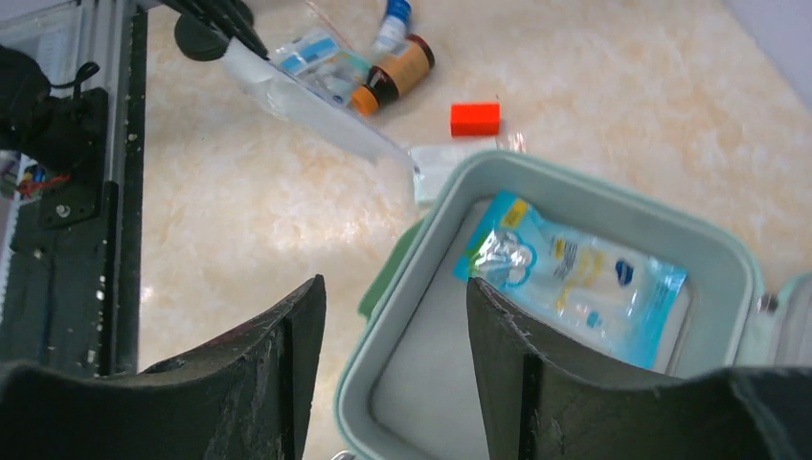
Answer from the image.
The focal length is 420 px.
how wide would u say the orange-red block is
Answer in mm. About 33 mm.
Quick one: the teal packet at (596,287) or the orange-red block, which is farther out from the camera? The orange-red block.
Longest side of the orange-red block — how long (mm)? About 49 mm.
